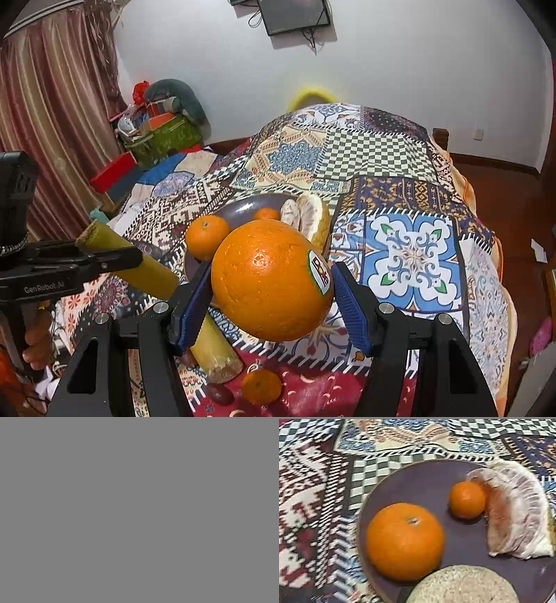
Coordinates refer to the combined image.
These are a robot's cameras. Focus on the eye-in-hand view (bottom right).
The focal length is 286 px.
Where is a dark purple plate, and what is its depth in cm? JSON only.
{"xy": [458, 549], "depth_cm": 26.6}
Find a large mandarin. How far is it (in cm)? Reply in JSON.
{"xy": [405, 540], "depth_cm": 20.6}
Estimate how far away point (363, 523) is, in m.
0.24
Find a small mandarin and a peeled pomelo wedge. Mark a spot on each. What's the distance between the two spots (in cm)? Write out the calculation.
Small mandarin: at (468, 500), depth ≈ 27.2 cm
Peeled pomelo wedge: at (516, 516), depth ≈ 25.5 cm
Offset across the image ≈ 4.6 cm
Depth offset = 27.2 − 25.5 = 1.7 cm
Total distance = √(offset across the image² + depth offset²) = √(4.6² + 1.7²) = 4.9 cm
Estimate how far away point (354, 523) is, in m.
0.25
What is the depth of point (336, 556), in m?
0.23
